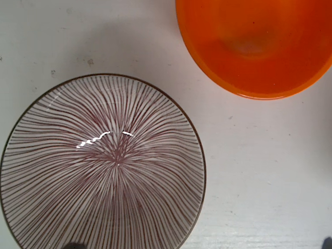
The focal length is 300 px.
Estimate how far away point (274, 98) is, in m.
0.187
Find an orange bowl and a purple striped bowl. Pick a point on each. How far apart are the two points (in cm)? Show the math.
Orange bowl: pixel (263, 0), depth ≈ 23.0 cm
Purple striped bowl: pixel (103, 178), depth ≈ 21.4 cm
Gap across the image ≈ 17.1 cm
Depth gap = 23.0 - 21.4 = 1.6 cm
Straight-line distance = sqrt(gap across the image^2 + depth gap^2) = sqrt(17.1^2 + 1.6^2) = 17.2 cm
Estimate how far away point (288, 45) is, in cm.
22.4
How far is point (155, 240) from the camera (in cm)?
19.0
